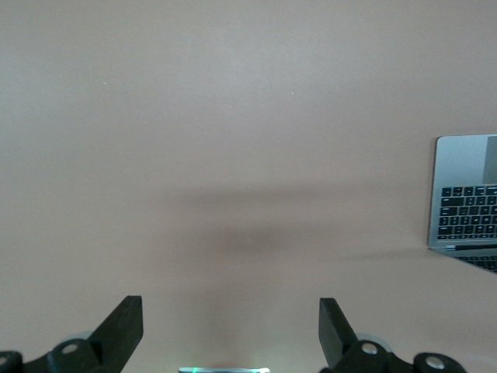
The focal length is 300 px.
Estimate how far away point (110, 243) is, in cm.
59.1
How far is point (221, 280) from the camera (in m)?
0.60
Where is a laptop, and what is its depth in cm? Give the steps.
Pixel: (463, 217)
Opposite edges: (462, 135), (462, 259)
Size in pixels = 259 − 135 = 124 px
Real size ≈ 23.1 cm
Depth = focal length × real size / size in pixels = 300 × 23.1 / 124 = 55.9 cm
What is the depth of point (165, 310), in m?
0.62
